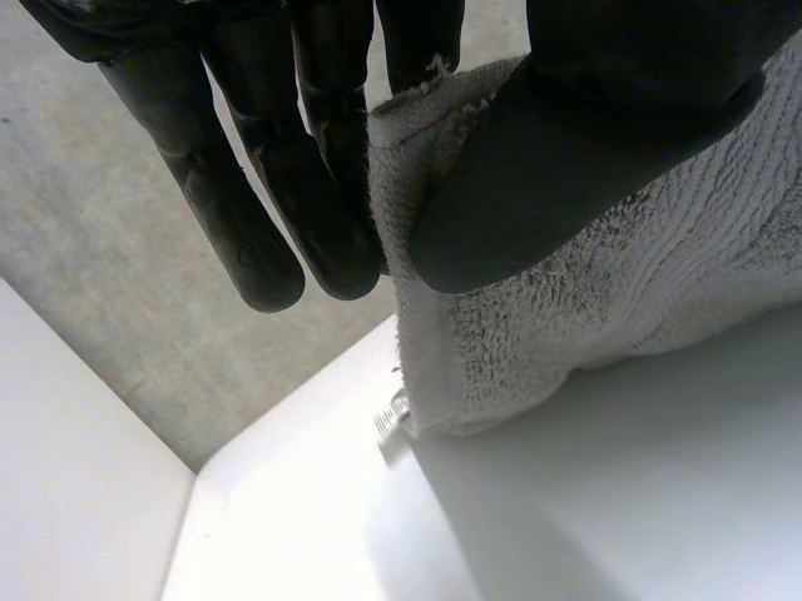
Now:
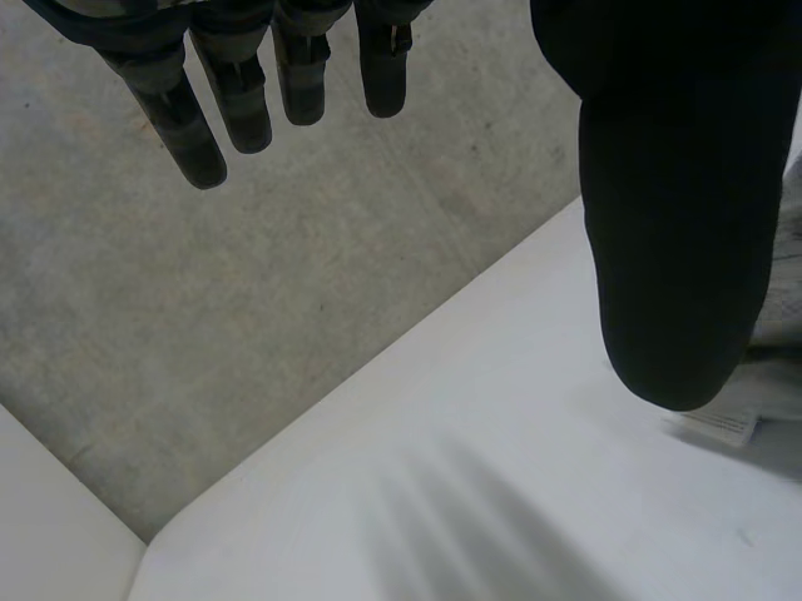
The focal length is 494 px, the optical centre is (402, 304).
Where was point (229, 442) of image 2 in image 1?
[269, 382]
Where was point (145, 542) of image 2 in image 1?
[195, 472]
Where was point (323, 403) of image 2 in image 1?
[357, 347]
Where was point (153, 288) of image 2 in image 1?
[197, 235]
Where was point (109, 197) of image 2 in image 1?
[155, 147]
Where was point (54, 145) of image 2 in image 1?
[103, 97]
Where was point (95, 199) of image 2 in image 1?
[142, 149]
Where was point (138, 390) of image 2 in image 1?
[184, 331]
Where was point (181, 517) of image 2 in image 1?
[226, 449]
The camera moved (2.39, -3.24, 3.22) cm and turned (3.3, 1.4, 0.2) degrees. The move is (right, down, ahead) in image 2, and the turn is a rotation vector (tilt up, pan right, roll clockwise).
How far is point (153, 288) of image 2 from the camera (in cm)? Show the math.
In image 1: (197, 235)
Lens distortion: small
Without the rotation = (197, 235) rotated by (-3.3, -1.4, -0.2) degrees = (184, 264)
Parallax in x = 184 - 153 = 31 px
Pixels from centre = 184 - 402 = -218 px
Depth = (focal length * move right - pixels from centre * move ahead) / parallax = (494 * 2.39 - (-218) * 3.22) / 31 = (1180.66 - (-701.96)) / 31 = 1882.62 / 31 = 60.7 cm
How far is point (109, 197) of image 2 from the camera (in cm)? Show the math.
In image 1: (155, 147)
Lens distortion: small
Without the rotation = (155, 147) rotated by (-3.3, -1.4, -0.2) degrees = (143, 177)
Parallax in x = 143 - 109 = 34 px
Pixels from centre = 143 - 402 = -259 px
Depth = (focal length * move right - pixels from centre * move ahead) / parallax = (494 * 2.39 - (-259) * 3.22) / 34 = (1180.66 - (-833.98)) / 34 = 2014.64 / 34 = 59.3 cm
